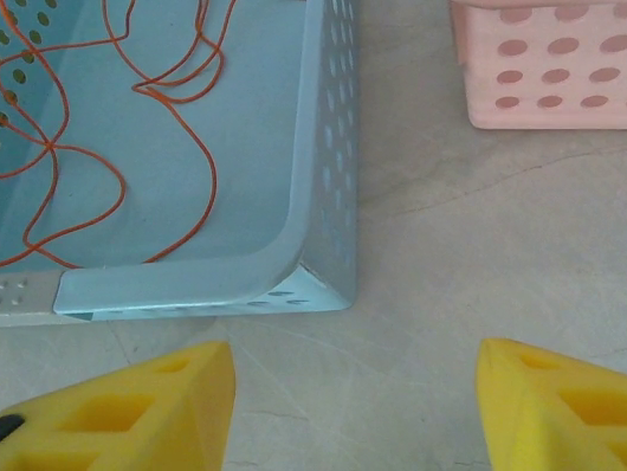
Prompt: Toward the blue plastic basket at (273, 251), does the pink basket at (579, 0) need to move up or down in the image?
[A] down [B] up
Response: A

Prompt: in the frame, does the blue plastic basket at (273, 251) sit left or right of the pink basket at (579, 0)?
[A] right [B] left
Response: B

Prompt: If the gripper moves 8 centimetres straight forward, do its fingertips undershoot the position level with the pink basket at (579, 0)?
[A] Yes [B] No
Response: B

